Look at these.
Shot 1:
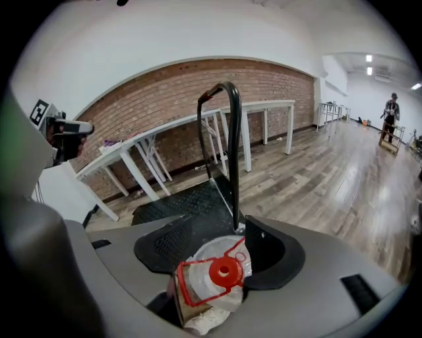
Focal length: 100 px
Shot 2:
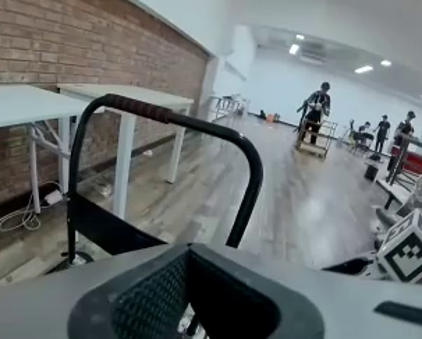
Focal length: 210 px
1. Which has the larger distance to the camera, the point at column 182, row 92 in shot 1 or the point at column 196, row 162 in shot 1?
the point at column 196, row 162 in shot 1
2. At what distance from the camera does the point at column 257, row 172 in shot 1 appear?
~111.2 centimeters
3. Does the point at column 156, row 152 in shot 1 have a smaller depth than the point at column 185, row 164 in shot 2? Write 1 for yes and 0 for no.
1
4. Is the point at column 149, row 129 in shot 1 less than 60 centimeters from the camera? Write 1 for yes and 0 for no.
0
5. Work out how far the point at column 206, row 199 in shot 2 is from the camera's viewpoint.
~177.5 centimeters
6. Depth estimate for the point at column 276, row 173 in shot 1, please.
~103.1 centimeters
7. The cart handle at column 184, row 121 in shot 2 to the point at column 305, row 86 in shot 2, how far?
~534.5 centimeters
